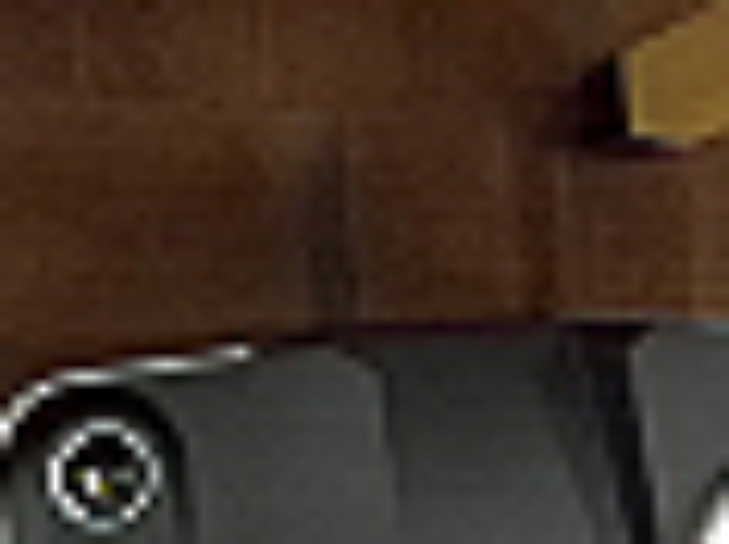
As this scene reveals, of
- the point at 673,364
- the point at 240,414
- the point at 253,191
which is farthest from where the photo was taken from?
the point at 253,191

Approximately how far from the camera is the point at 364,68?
100.6 centimetres

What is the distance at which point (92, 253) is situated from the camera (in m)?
0.875

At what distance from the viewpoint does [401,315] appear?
0.989m

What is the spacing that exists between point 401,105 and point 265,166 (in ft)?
0.484

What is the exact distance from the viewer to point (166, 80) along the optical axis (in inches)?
36.25

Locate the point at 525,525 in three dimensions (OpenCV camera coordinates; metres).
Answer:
(0.105, 0.166, 0.719)

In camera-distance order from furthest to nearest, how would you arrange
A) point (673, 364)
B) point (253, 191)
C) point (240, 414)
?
1. point (253, 191)
2. point (673, 364)
3. point (240, 414)

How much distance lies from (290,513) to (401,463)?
102 millimetres

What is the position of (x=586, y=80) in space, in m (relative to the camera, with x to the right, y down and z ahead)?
(0.217, -0.185, 1.112)

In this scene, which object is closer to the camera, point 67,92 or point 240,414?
point 240,414

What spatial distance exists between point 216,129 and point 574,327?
0.341 m

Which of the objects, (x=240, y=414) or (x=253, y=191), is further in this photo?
(x=253, y=191)

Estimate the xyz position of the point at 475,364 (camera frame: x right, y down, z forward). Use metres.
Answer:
(0.074, 0.062, 0.744)

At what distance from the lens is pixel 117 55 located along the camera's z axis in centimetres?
90.5

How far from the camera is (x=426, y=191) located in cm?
101.9

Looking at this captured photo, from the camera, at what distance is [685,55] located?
98.5cm

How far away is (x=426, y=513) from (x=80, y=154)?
0.401m

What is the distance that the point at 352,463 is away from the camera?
2.098ft

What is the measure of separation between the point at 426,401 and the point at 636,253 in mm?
476

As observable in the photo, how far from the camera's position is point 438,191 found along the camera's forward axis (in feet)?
3.366

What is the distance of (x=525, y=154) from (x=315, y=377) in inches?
19.56
